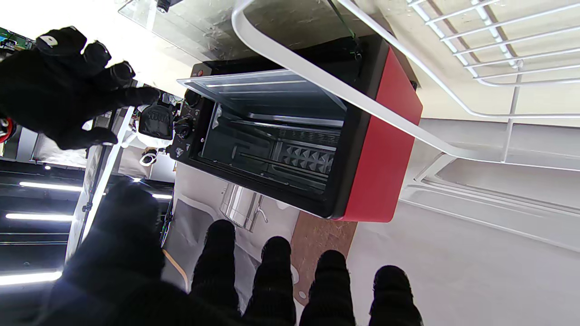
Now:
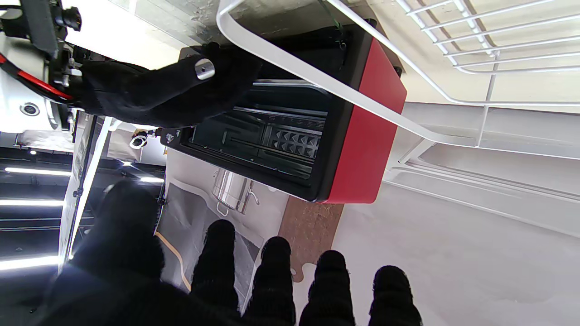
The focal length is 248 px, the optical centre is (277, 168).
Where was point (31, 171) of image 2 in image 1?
[44, 186]
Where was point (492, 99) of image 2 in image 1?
[517, 112]
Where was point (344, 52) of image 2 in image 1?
[359, 64]
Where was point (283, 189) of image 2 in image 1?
[295, 204]
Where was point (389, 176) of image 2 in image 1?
[405, 195]
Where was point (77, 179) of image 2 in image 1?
[87, 194]
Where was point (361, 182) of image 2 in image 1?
[378, 198]
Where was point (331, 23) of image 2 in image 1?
[346, 34]
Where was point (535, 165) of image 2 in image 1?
[563, 183]
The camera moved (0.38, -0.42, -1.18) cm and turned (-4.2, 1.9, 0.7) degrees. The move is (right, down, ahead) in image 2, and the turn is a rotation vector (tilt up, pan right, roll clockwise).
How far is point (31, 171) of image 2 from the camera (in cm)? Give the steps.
Same point in image 1: (44, 186)
Lens distortion: small
With the camera's turn undone = (44, 186) rotated by (4.2, -1.9, -0.7) degrees = (29, 171)
Parallax in x = 29 − 31 = -2 px, too small to triangulate
Estimated depth ≈ 314.0 cm
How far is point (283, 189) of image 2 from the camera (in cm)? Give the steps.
Same point in image 1: (295, 204)
Lens distortion: small
With the camera's turn undone = (295, 204) rotated by (4.2, -1.9, -0.7) degrees = (287, 185)
Parallax in x = 287 − 283 = 4 px, too small to triangulate
Estimated depth ≈ 24.8 cm
